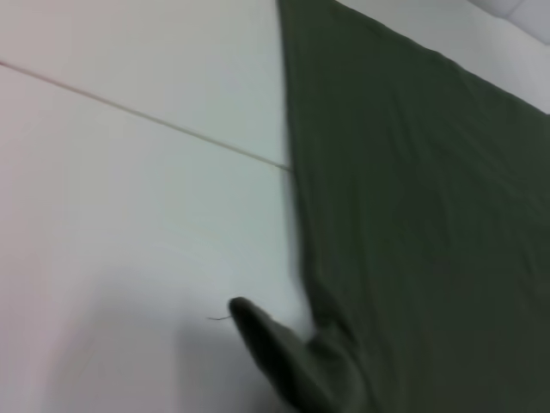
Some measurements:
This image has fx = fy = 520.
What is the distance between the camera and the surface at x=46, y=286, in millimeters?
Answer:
Roughly 236 mm
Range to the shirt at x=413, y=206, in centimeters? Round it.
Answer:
Roughly 43 cm
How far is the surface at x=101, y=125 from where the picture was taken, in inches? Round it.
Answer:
Roughly 12 in
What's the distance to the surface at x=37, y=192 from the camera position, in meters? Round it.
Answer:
Roughly 0.26 m
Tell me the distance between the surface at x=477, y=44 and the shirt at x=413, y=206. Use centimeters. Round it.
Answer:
Roughly 47 cm
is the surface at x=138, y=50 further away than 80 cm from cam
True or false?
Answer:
False
